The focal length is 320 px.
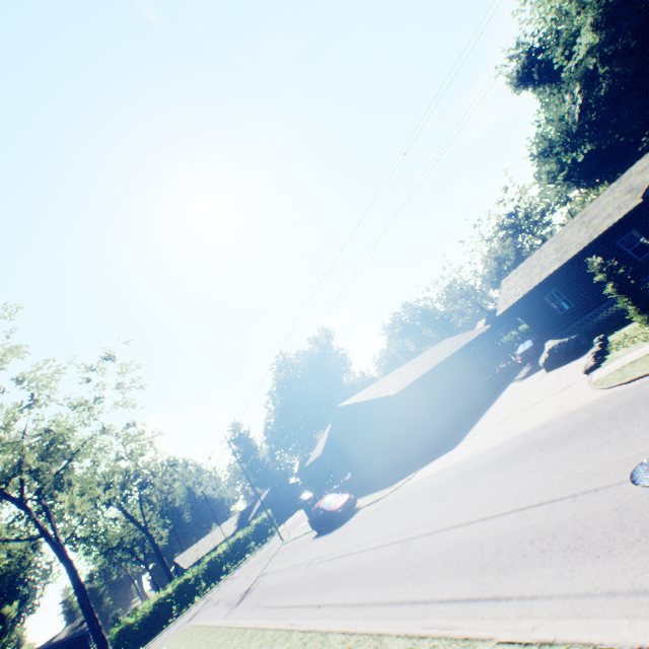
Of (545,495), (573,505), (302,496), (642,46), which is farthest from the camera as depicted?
(302,496)

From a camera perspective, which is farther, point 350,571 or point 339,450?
point 339,450

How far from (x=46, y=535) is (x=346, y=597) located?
22.6 metres

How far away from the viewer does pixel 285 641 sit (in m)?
10.2

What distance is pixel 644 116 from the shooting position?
3142cm

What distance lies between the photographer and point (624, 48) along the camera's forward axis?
27.6 metres

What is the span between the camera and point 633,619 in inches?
160

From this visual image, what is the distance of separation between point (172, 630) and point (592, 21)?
207ft

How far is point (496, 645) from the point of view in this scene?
489 centimetres

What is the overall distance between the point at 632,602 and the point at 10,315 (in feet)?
97.2

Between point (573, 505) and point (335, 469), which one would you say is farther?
point (335, 469)

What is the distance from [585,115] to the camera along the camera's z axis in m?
30.6

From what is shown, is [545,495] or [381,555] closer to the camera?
[545,495]

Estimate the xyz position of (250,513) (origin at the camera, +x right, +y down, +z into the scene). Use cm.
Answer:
(-1279, 3291, 5647)

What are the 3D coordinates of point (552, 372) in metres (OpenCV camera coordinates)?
(13.17, 2.79, 18.77)

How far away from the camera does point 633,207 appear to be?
1762 cm

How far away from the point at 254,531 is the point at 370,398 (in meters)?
31.7

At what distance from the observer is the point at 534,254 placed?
26.4 meters

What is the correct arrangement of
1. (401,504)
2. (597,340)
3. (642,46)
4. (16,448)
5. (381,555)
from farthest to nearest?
(642,46), (16,448), (597,340), (401,504), (381,555)

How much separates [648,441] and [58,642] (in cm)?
5643

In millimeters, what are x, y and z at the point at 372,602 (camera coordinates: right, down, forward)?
(1324, 7653, 8922)

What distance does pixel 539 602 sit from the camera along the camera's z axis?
5.21 m

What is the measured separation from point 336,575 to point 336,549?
3726 millimetres
